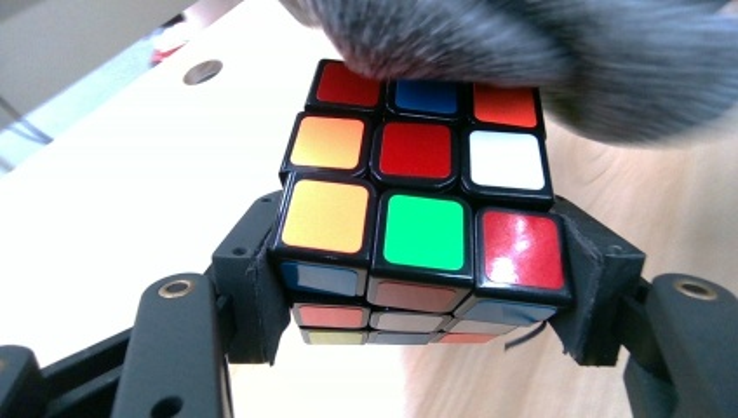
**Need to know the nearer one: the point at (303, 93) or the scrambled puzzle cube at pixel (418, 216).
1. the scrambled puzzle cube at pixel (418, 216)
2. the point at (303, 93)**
1

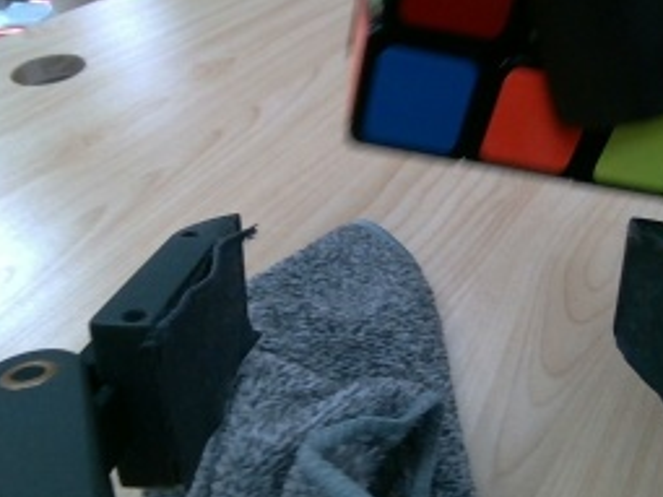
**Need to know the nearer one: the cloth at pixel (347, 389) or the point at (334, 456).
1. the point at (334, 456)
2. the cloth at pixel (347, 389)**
1

